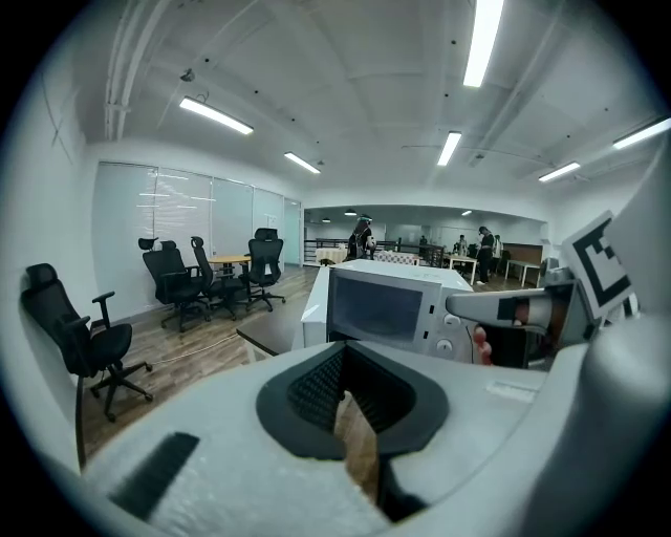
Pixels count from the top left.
Prompt: what depth is the surface at <258, 171> at
Response: 3.48 m

Prompt: what depth is the surface at <383, 151> at
Response: 3.74 m

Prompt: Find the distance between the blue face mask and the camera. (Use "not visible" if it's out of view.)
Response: not visible

Prompt: In three-dimensional space, how far apart are the microwave located at <384, 309> and the surface at <232, 137>? (Use "not visible" if it's out of view.)
Response: 4.41 m

